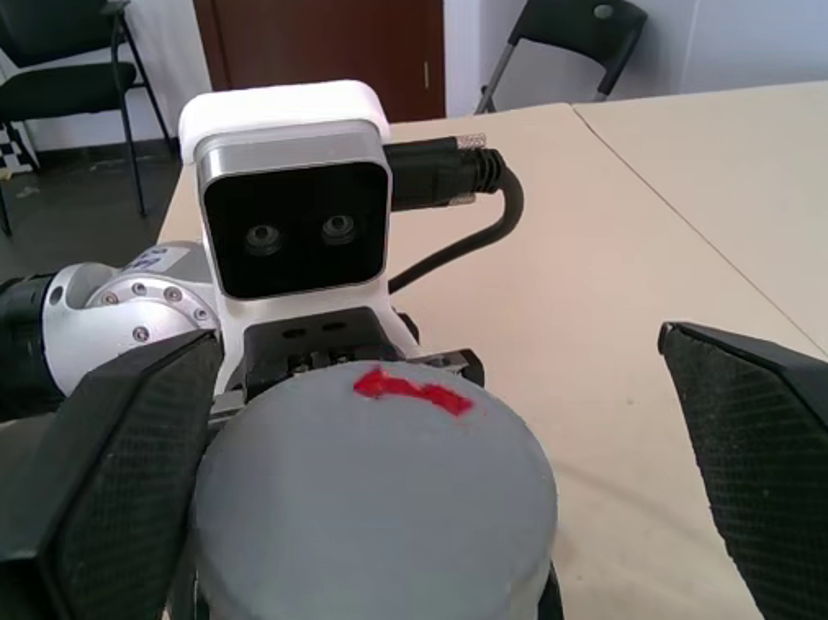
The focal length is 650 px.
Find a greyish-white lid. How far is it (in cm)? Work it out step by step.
Position in the image: (375, 498)
Endpoints: (195, 523), (557, 523)
Span in pixels = 557 - 195 = 362 px
True span ≈ 4.4 cm
Depth = focal length * true span / span in pixels = 650 * 4.4 / 362 = 7.9 cm
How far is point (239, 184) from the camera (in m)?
0.132
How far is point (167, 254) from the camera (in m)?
0.240
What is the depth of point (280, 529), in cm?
7.6
